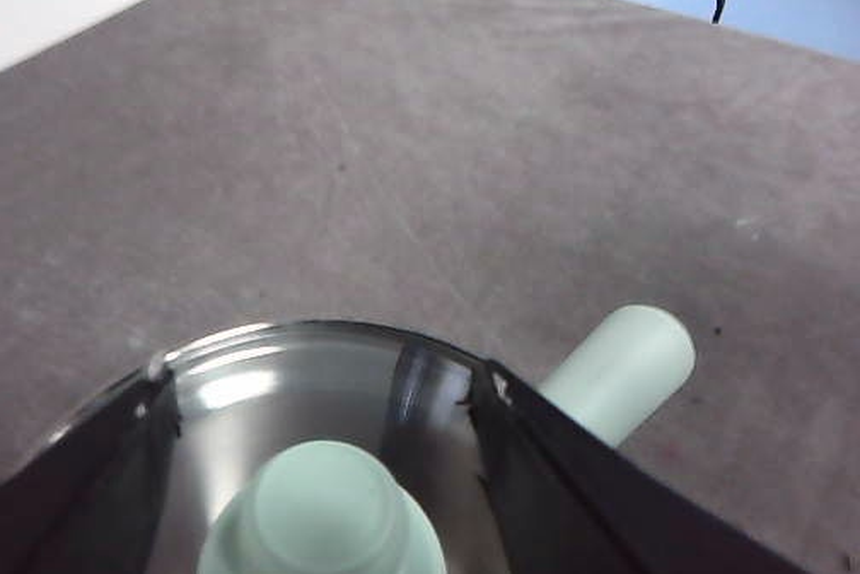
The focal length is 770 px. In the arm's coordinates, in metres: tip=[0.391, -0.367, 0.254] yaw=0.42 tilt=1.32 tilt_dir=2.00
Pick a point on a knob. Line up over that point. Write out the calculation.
Knob: pixel (323, 544)
Where the gripper would land: (340, 517)
Offset right in the picture ≈ -0.003 m
Offset up in the picture ≈ -0.003 m
Picture right, in the arm's axes = (cos(yaw), sin(yaw)) = (cos(0.42), sin(0.42)) = (0.913, 0.408)
Picture up, in the arm's axes = (-sin(yaw), cos(yaw)) = (-0.408, 0.913)
Move = offset right × picture right + offset up × picture up = -0.003 × (0.913, 0.408) + (-0.003) × (-0.408, 0.913) = (-0.002, -0.004) m
Target = tip + move = (0.391, -0.367) + (-0.002, -0.004) = (0.389, -0.371) m
Distance to move = √((-0.002)² + (-0.004)²) = 0.004 m
Already lined up (within 0.02 m)? 0.004 < 0.02, so yes
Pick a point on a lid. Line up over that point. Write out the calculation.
Lid: pixel (282, 390)
Where the gripper would land: (340, 517)
Offset right in the picture ≈ -0.018 m
Offset up in the picture ≈ 0.074 m
Picture right, in the arm's axes = (cos(yaw), sin(yaw)) = (cos(0.42), sin(0.42)) = (0.913, 0.408)
Picture up, in the arm's axes = (-sin(yaw), cos(yaw)) = (-0.408, 0.913)
Move = offset right × picture right + offset up × picture up = -0.018 × (0.913, 0.408) + 0.074 × (-0.408, 0.913) = (-0.047, 0.060) m
Target = tip + move = (0.391, -0.367) + (-0.047, 0.060) = (0.344, -0.307) m
Distance to move = √((-0.047)² + 0.060²) = 0.076 m
Already lined up (within 0.02 m)? 0.076 ≥ 0.02, so no
